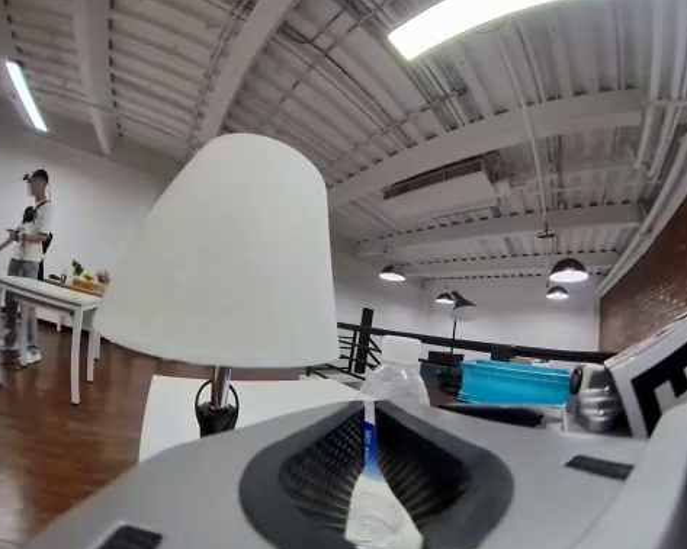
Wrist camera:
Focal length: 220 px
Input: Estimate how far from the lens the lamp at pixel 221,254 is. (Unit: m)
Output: 0.12 meters
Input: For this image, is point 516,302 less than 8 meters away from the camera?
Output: yep
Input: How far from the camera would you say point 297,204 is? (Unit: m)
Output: 0.17 meters
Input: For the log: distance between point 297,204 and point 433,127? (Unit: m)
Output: 2.37 meters
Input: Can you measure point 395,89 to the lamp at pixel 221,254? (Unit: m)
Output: 2.20 meters
